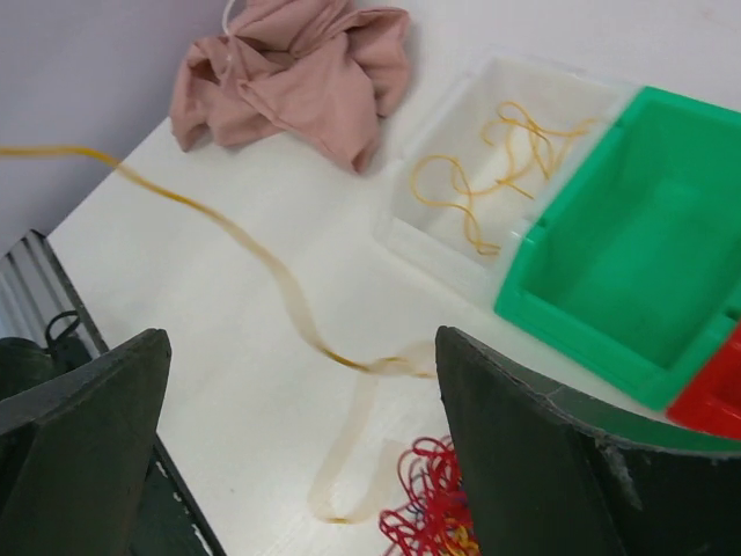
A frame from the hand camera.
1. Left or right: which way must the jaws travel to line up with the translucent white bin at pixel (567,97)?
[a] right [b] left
a
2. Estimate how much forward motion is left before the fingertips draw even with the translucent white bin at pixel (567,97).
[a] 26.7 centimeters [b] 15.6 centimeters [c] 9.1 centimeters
a
